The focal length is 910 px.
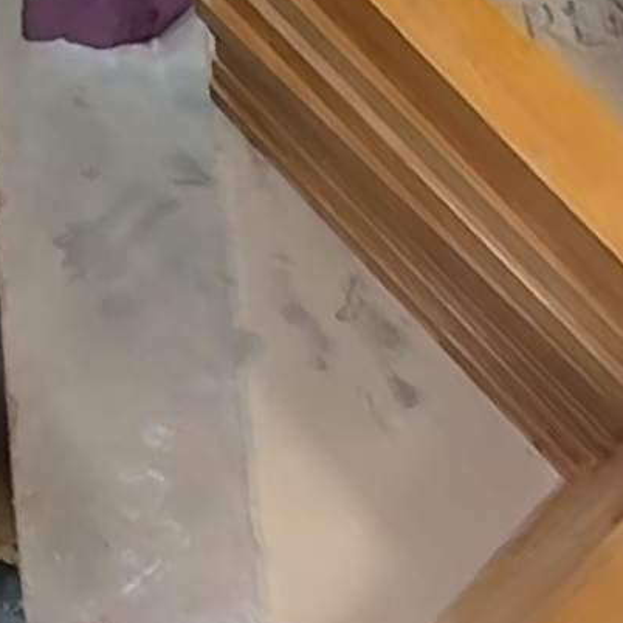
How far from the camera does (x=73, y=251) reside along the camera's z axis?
0.691 metres

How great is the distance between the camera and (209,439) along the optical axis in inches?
25.51

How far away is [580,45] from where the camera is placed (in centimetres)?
76.6

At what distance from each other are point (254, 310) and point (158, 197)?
0.125 m

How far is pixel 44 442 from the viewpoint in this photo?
644 mm

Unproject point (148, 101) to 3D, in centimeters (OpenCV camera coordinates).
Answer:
(-13.4, -17.2, 74.1)

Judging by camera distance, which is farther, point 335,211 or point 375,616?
point 335,211

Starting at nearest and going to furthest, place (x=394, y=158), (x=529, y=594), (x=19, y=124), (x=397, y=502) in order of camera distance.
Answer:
(x=529, y=594), (x=394, y=158), (x=397, y=502), (x=19, y=124)

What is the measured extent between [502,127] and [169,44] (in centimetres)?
39.3

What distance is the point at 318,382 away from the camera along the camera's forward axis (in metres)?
0.658

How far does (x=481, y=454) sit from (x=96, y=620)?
0.945 ft

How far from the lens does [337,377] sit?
2.168 ft

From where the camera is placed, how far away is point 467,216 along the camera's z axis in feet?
1.721

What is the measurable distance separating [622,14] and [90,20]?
0.445 m

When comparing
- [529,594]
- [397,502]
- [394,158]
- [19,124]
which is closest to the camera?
[529,594]

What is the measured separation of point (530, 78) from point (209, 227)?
303mm

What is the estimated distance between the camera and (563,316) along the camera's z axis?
0.510 meters

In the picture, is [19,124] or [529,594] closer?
[529,594]

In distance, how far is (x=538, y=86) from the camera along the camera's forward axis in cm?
46.4

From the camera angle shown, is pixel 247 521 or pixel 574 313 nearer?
pixel 574 313

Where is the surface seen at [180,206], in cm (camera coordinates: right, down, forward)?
(-10.2, -8.1, 70.6)

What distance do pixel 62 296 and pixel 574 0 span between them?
49.1cm

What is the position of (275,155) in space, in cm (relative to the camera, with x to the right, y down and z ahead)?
(-2.8, -11.8, 68.9)
